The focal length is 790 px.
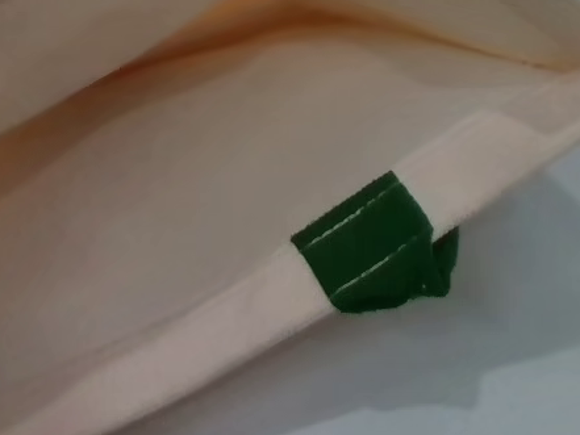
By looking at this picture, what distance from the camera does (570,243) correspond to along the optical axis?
31.4 centimetres

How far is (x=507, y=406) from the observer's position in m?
0.273

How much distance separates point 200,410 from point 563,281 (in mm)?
144

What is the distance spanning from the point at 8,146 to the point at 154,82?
7.0 cm

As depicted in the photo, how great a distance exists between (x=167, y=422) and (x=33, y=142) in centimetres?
14.2

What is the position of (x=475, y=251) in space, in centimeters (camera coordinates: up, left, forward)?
(-1.4, -7.4, 31.8)

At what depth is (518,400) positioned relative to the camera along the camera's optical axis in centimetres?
27.3

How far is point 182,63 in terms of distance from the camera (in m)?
0.357

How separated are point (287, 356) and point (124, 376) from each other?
6.1 cm

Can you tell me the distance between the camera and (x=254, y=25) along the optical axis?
35.9cm

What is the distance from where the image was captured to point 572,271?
30.5 centimetres

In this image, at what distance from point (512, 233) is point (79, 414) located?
0.180m

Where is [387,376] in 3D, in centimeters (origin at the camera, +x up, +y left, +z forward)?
(-5.8, -3.5, 28.7)

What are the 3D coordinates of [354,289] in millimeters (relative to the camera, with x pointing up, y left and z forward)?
(-24, -21, 261)

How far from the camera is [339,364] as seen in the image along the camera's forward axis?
11.53 inches

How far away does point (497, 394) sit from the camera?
0.276 m

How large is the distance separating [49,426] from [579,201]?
22.2 cm

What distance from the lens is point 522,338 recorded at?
11.38 inches
